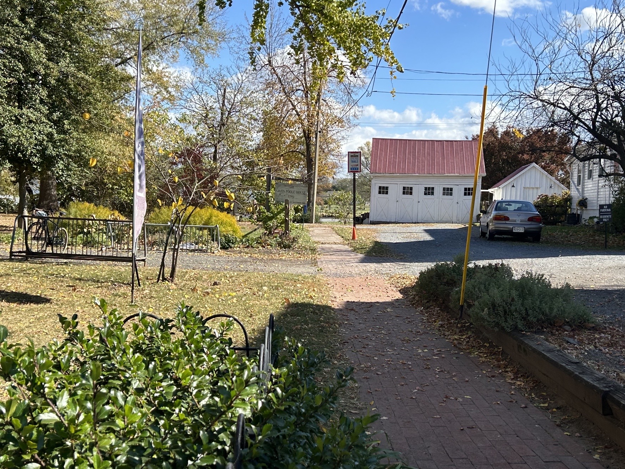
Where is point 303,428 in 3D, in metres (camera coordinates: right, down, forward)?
(-0.04, 0.79, 2.24)

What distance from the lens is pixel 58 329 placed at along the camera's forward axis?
6681 mm

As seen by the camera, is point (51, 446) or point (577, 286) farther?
point (577, 286)

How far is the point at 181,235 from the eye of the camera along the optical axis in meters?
10.3

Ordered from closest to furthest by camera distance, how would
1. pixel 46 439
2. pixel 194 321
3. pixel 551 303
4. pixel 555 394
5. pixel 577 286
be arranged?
pixel 46 439
pixel 194 321
pixel 555 394
pixel 551 303
pixel 577 286

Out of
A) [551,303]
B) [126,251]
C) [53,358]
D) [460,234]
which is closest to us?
[53,358]

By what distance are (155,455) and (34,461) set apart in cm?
37

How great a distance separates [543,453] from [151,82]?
2561 cm

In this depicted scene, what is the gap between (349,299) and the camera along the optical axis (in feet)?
33.4

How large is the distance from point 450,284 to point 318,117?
2469 cm

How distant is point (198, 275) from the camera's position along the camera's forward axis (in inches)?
456

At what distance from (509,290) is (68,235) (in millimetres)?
12590

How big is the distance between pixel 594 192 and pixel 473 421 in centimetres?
2834

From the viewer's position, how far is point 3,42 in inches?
629

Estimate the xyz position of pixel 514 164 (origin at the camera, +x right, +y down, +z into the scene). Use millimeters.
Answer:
(18051, -6255, 49029)

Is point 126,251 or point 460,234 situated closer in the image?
point 126,251

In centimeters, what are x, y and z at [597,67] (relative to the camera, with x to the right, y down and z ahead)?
(642, -376, 1231)

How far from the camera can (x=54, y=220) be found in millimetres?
16960

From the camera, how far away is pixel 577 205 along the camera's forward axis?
30299 mm

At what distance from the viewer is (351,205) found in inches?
1595

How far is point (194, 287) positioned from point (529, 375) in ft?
20.2

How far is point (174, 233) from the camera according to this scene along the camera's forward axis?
1667cm

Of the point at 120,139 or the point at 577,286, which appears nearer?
the point at 577,286
